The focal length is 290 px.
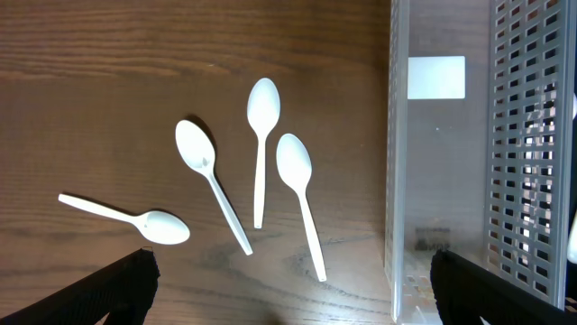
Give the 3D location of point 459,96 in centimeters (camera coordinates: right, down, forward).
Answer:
(18.0, -7.1, 31.0)

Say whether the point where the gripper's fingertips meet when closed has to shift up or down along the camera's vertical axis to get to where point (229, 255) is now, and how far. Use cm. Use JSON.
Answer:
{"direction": "down", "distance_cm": 7.2}

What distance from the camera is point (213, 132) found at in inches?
13.26

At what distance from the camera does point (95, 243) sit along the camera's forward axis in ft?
1.16

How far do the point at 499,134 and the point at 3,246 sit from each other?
0.59 metres

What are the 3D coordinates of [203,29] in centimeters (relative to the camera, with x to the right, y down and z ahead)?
(-10.1, -15.4, 33.6)

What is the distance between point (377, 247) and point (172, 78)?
0.30 m

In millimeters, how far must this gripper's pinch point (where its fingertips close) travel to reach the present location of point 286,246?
244

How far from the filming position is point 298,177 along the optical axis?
326 mm

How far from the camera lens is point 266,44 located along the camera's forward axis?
1.082 feet

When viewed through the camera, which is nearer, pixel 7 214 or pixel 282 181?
pixel 282 181

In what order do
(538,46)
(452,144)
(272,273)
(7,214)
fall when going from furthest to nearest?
(7,214) → (272,273) → (452,144) → (538,46)

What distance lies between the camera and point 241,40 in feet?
1.09

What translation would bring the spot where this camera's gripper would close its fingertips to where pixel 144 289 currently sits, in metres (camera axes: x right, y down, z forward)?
(-0.045, 0.006, -0.004)

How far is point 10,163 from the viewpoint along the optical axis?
36.2 centimetres

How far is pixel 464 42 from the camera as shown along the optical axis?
309 millimetres

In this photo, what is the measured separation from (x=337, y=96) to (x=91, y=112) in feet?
0.96

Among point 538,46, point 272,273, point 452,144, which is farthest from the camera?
point 272,273

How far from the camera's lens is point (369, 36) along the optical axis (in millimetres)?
319

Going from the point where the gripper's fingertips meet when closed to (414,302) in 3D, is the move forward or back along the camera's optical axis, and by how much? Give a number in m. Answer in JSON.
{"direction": "forward", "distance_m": 0.162}

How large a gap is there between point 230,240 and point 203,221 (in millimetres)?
39

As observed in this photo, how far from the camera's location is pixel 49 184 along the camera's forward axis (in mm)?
358

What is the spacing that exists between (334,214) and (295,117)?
116 mm

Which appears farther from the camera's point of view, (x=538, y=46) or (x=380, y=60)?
(x=380, y=60)

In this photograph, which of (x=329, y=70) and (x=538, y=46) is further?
(x=329, y=70)

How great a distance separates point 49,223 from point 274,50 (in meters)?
0.35

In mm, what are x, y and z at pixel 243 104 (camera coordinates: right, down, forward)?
(-53, -67, 333)
